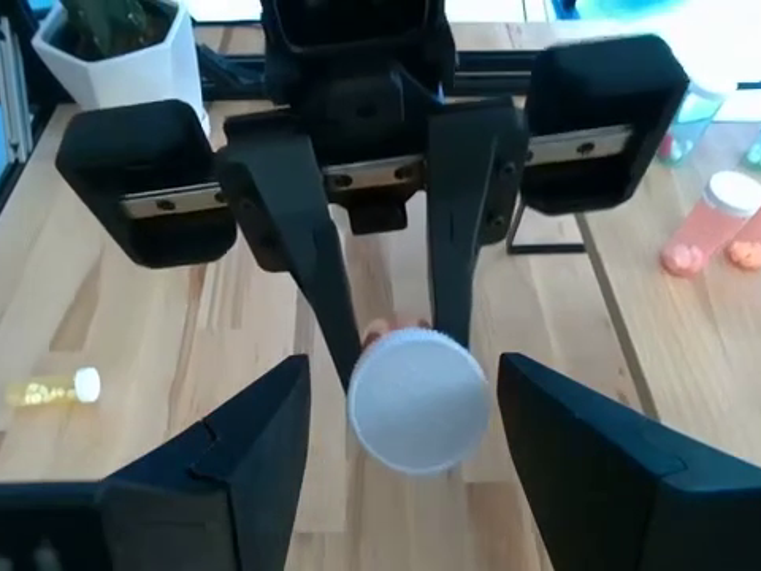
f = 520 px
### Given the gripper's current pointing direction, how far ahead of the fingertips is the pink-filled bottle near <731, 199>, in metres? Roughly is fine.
0.16

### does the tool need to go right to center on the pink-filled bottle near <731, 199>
yep

